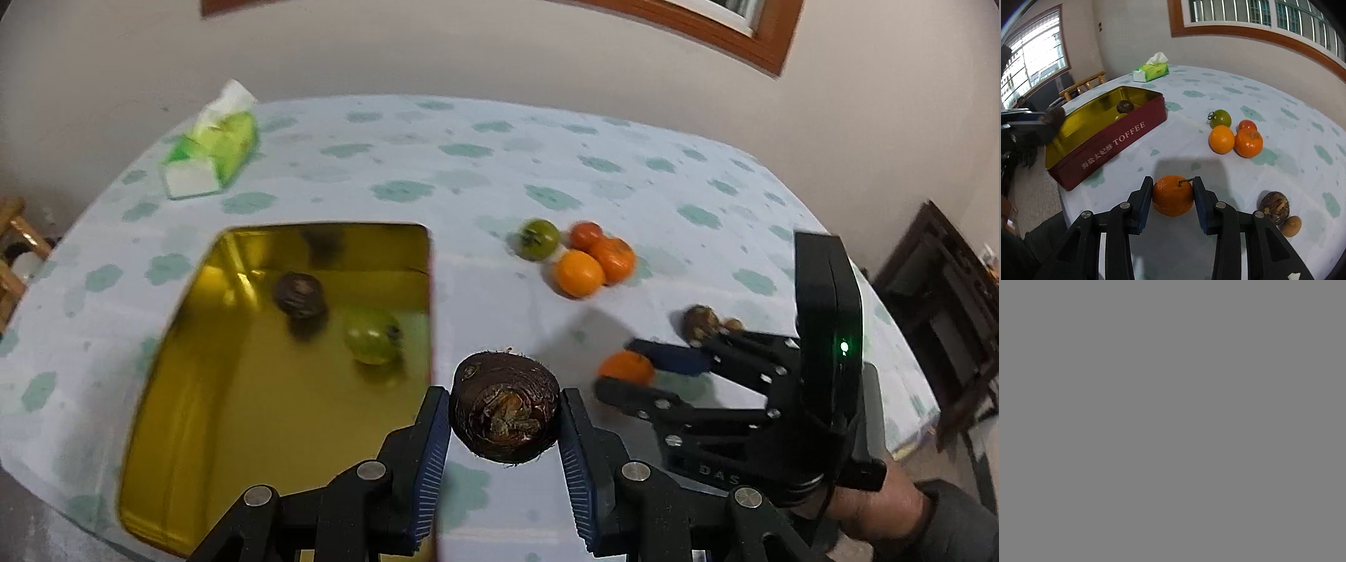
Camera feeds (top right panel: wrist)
[request] The darker mandarin at <1248, 142> is how far from the camera? Report lengths in cm.
[reply] 15.1 cm
[request] How far does the open red toffee tin at <1113, 141> lie from the point of view of this shot? Report lengths in cm.
[reply] 18.4 cm
[request] I'm trying to tell which is farther from the camera, the red tomato at <1248, 125> or the stemmed mandarin at <1172, 195>.
[reply] the red tomato
[request] Range to the floral tablecloth at <1281, 103>? Report lengths in cm.
[reply] 29.2 cm
[request] Depth to the point at <1266, 142>, please. Report lengths in cm.
[reply] 18.6 cm
[request] Is it the case that the point at <1161, 203> lies farther from the camera than the bright orange at <1221, 139>? Reply YES or NO.
[reply] NO
[request] In terms of depth, which comes first from the camera: the point at <1211, 224> or the green tissue pack at <1150, 71>?
[reply] the point at <1211, 224>
[request] Tell me which of the point at <1097, 174> and the point at <1279, 176> is more distant from the lens.
[reply] the point at <1097, 174>
